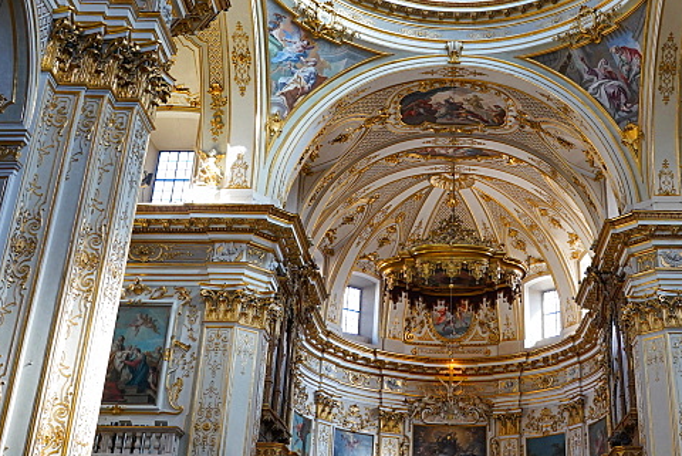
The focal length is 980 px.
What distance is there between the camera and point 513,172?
2432cm

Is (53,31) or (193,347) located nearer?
(53,31)

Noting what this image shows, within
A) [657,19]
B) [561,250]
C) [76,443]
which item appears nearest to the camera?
[76,443]

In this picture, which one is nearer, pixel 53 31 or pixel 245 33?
pixel 53 31

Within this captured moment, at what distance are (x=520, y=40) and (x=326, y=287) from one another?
9381 mm

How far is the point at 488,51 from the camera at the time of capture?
748 inches

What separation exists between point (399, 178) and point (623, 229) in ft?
26.7

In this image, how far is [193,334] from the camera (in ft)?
58.5

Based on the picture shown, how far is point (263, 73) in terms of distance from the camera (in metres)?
18.3

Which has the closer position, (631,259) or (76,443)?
(76,443)

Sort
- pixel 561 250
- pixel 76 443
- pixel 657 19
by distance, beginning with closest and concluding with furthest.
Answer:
pixel 76 443
pixel 657 19
pixel 561 250

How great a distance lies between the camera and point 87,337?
9.28 meters

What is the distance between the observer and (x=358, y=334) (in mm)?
27836

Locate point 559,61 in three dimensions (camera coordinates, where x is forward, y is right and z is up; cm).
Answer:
(1868, 425, 324)

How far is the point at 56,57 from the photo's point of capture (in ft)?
31.6

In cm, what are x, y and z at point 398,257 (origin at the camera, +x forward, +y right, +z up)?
(1999, 118, -60)

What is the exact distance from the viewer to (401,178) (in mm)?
25131

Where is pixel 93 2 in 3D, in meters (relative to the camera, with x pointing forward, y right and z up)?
(10.07, -2.48, 2.28)

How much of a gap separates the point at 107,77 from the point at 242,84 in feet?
27.6

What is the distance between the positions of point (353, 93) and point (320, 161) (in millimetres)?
2995

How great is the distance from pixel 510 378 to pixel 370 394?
379cm

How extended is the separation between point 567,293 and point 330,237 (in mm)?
6593

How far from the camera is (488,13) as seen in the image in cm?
1893
